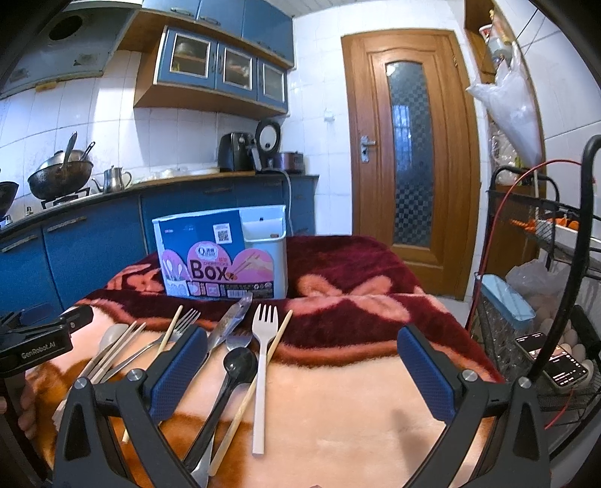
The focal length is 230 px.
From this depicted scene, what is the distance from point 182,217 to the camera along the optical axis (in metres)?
0.25

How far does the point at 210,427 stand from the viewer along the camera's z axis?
0.368 feet

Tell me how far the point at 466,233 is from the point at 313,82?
152.0 cm

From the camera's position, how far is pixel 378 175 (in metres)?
1.36

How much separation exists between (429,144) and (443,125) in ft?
0.55

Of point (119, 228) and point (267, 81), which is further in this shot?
point (267, 81)

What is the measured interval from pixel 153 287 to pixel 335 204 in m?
1.42

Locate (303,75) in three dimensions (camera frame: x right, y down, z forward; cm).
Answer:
(2.1, -143.4, 136.0)

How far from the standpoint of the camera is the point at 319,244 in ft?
1.69

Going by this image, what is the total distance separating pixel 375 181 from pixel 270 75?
109.6cm

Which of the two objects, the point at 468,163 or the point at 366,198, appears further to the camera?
the point at 366,198

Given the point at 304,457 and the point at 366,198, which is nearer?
the point at 304,457

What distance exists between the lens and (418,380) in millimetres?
81

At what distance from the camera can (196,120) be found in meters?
1.19

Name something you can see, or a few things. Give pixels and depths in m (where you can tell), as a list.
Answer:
- black spoon (234, 366): 0.156 m
- wooden door (409, 150): 1.208 m
- white fork (263, 349): 0.183 m
- wire rack (544, 338)
- light blue utensil box (225, 255): 0.267 m

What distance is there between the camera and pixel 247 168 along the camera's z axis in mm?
1261

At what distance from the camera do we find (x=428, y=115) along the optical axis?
1057mm

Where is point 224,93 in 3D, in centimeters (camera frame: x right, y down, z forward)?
(-43.7, -96.2, 101.2)
